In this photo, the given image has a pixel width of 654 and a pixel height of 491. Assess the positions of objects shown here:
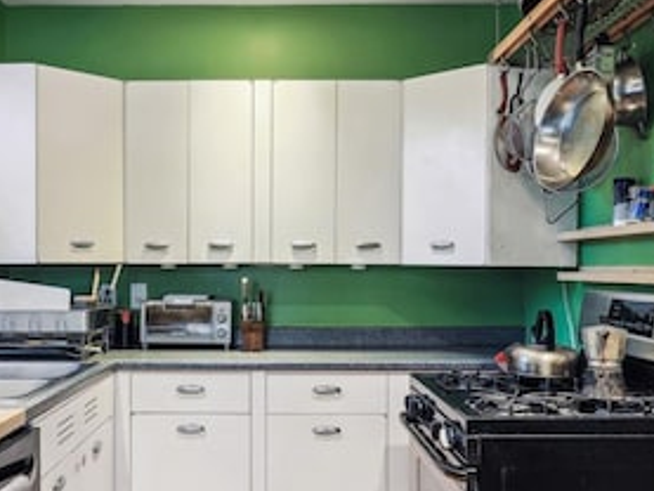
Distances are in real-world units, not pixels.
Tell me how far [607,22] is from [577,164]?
0.51 m

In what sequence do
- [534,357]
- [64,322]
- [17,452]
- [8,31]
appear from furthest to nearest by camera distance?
[8,31] → [64,322] → [534,357] → [17,452]

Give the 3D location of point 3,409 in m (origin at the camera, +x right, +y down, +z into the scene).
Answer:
(-0.79, 0.40, 1.56)

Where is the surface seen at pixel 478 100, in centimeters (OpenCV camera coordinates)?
(58, -57, 279)

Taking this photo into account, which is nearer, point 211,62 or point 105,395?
point 105,395

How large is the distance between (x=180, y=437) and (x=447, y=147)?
5.16 ft

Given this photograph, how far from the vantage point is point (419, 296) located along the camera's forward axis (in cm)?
324

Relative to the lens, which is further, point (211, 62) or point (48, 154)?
point (211, 62)

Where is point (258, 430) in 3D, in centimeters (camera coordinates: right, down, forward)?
(-27, 72, 259)

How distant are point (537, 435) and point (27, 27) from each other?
9.19 feet

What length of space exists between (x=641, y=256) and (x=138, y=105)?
79.1 inches

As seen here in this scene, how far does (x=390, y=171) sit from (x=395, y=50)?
2.14 feet

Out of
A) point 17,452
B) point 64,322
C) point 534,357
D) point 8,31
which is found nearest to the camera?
point 17,452

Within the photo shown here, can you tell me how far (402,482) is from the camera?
2603mm

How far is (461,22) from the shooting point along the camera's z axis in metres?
3.26

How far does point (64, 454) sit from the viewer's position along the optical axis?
6.40ft

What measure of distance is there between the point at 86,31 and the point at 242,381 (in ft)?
5.90

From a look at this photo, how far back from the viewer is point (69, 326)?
99.9 inches

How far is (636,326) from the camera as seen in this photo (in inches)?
83.2

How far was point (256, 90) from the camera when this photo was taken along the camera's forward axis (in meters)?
2.89

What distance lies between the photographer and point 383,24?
3.23m

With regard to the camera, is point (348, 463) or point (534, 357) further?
point (348, 463)

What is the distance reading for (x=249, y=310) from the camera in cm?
303
